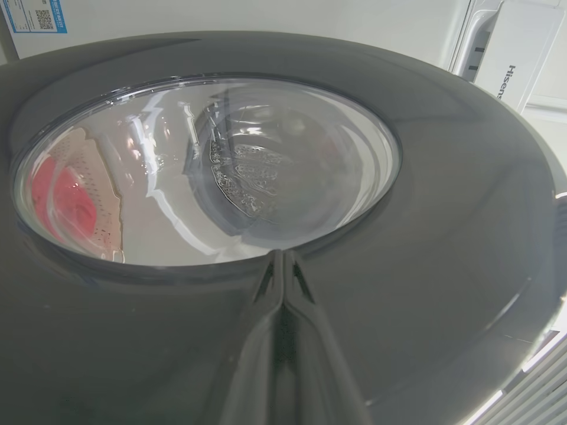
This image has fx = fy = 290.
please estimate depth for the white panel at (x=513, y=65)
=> Around 38.5 cm.
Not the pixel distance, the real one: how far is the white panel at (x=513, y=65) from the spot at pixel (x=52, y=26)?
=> roughly 64.2 cm
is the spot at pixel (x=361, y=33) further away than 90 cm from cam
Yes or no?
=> No
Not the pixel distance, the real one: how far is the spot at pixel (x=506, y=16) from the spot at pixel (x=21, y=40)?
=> approx 67.1 cm
